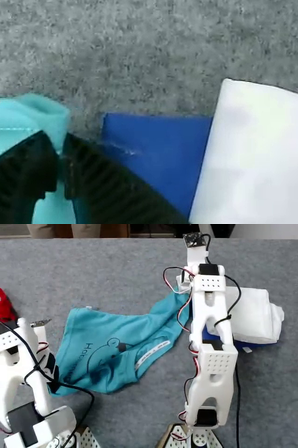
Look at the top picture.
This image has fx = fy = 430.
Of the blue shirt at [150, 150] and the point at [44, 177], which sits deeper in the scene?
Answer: blue shirt at [150, 150]
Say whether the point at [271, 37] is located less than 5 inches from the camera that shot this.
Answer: No.
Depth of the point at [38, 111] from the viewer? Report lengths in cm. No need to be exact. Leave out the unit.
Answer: 15
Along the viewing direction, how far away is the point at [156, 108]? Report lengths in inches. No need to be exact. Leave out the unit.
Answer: 7
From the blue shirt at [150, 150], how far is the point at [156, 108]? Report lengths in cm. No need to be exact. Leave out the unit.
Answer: 2
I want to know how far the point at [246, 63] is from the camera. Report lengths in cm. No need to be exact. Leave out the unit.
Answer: 19
